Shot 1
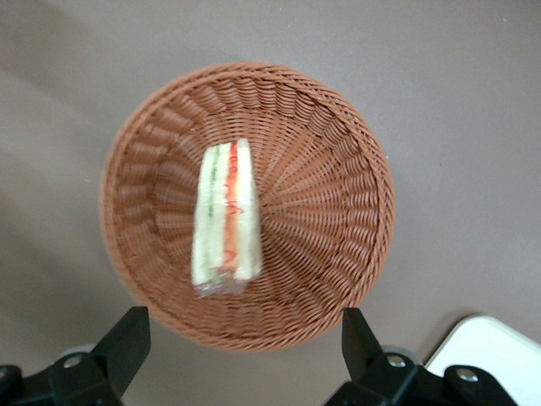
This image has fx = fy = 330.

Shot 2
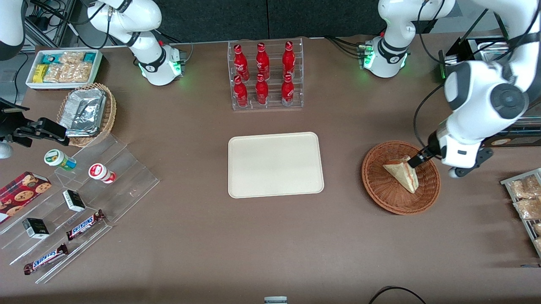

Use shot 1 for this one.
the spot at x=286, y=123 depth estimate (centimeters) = 35
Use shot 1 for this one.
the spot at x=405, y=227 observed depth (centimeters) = 38
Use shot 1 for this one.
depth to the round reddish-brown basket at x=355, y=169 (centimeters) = 33
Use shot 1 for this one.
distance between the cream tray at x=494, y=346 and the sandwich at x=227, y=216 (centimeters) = 37
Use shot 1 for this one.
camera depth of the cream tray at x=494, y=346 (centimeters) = 40
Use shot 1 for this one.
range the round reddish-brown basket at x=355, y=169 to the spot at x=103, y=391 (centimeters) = 29
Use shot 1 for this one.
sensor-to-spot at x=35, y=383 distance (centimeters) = 10
